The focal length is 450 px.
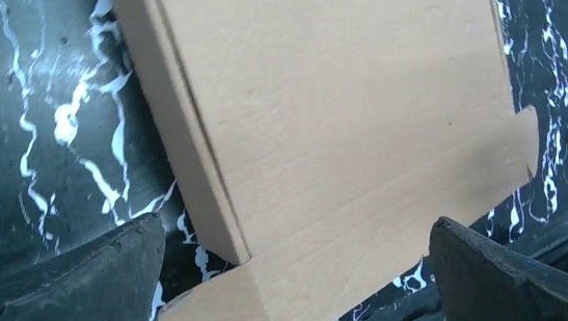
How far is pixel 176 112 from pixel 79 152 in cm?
6.7

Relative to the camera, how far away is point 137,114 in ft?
0.864

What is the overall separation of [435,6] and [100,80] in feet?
0.716

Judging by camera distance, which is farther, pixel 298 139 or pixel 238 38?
pixel 298 139

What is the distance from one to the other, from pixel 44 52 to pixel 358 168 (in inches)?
7.18

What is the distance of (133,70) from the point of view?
0.858 feet

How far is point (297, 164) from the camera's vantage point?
0.243 metres

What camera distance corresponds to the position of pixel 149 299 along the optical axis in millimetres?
138

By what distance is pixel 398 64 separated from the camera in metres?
0.284

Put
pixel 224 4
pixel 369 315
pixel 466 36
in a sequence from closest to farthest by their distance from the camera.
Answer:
1. pixel 224 4
2. pixel 466 36
3. pixel 369 315

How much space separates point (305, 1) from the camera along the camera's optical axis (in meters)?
0.245

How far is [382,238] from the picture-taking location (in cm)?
27.9

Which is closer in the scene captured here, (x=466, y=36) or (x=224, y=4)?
(x=224, y=4)

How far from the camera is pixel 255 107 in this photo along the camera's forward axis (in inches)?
8.98

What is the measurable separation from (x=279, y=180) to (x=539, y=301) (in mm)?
166

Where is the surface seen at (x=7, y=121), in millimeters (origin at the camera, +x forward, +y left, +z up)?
(230, 139, 20)

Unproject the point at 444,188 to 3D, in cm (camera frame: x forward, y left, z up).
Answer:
(31.0, -11.3, -2.0)

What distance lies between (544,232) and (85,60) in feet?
1.621

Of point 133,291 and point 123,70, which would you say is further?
point 123,70

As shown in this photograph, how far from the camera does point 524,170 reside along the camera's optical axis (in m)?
0.354

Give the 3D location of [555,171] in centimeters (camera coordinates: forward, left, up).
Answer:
(50.6, -31.6, -1.3)

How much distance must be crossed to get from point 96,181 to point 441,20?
0.800 feet

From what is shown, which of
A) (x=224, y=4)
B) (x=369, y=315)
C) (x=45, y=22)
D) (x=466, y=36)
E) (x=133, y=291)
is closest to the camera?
(x=133, y=291)
